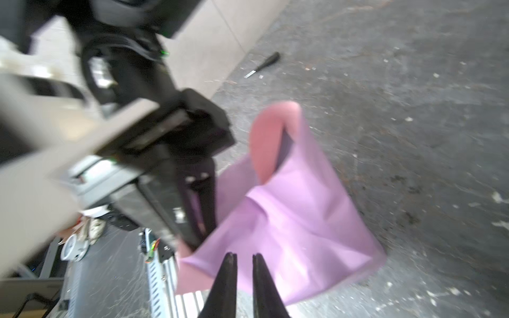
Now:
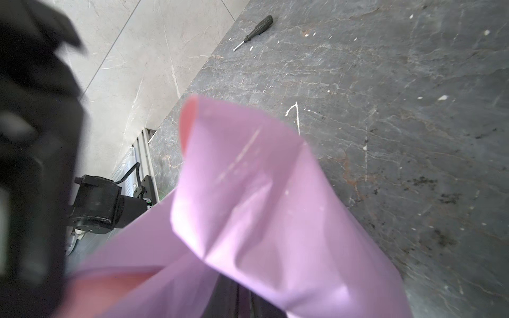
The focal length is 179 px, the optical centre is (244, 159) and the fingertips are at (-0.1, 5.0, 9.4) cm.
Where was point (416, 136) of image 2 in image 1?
[391, 146]
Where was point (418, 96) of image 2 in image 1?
[392, 117]
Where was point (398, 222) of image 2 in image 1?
[381, 209]
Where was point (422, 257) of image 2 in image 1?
[398, 233]
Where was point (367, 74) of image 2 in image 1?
[355, 101]
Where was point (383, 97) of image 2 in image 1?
[367, 118]
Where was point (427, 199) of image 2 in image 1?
[400, 191]
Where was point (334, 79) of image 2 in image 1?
[330, 103]
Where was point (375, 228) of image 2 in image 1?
[364, 214]
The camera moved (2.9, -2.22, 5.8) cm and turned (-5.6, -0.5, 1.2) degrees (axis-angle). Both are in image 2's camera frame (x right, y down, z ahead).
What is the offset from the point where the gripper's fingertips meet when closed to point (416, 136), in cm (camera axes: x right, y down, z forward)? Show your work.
Same point in image 1: (391, 146)
Lens distortion: small
Without the rotation = (391, 146) rotated by (5.6, 0.5, -1.2) degrees = (395, 125)
Disparity in x = 395 - 416 = -21 px
Pixels from centre = 395 - 244 = 151 px
Depth = (focal length · move right - pixels from centre · move ahead) / disparity = (179 · 2.9 - 151 · 5.8) / (-21) = (519.1 - 875.8) / (-21) = -356.7 / (-21) = 17.0 cm
Right of the camera = (x - centre x) · depth / focal length = (416 - 244) · 17.0 / 179 = 16.3 cm
Down from the camera = (y - centre y) · depth / focal length = (136 - 159) · 17.0 / 179 = -2.2 cm
From the fingertips = (right, down, depth) - fingertips = (16.3, -2.2, 17.0) - (-0.1, 5.0, 9.4) = (16.4, -7.2, 7.6) cm
Between the fingers? no
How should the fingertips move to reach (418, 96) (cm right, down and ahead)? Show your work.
Same point in image 1: (392, 117)
Lens distortion: small
Without the rotation = (392, 117) rotated by (5.6, 0.5, -1.2) degrees = (398, 94)
Disparity in x = 398 - 418 = -20 px
Pixels from centre = 398 - 244 = 154 px
Depth = (focal length · move right - pixels from centre · move ahead) / disparity = (179 · 2.9 - 154 · 5.8) / (-20) = (519.1 - 893.2) / (-20) = -374.1 / (-20) = 18.7 cm
Right of the camera ≈ 18.3 cm
Down from the camera ≈ -6.2 cm
From the fingertips = (right, down, depth) - fingertips = (18.3, -6.2, 18.7) - (-0.1, 5.0, 9.4) = (18.4, -11.2, 9.3) cm
Between the fingers? no
